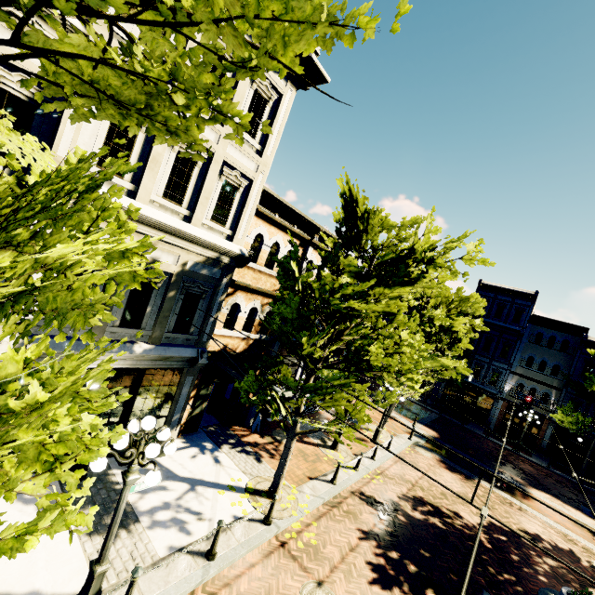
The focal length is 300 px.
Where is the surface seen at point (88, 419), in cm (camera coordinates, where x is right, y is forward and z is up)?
(-230, 329, -135)

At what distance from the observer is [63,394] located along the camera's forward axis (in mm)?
3209

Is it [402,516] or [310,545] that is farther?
[402,516]

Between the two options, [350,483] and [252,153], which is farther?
[350,483]

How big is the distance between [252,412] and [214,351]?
14.1 ft

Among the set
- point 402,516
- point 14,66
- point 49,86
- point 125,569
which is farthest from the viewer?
point 402,516

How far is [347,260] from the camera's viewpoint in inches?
315

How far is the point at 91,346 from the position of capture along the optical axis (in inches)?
179

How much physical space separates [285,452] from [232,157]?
374 inches

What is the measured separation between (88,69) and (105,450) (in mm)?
4403

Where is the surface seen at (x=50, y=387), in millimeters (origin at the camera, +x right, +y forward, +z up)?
(-2700, 3254, -981)

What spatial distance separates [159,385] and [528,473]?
25.7 m

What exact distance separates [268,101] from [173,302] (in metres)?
7.21

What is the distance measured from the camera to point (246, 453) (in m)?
11.7

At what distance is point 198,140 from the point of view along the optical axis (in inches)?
137

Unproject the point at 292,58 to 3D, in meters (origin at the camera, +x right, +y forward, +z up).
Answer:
(-0.04, 2.62, 2.11)

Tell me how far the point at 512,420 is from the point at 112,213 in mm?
36613

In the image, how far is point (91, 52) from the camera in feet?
7.84

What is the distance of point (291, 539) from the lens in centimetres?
861

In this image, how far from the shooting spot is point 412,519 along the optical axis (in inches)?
452

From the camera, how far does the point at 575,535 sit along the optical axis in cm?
1458

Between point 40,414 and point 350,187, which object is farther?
point 350,187

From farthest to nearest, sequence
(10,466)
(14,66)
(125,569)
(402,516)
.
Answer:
(402,516) > (125,569) > (10,466) > (14,66)
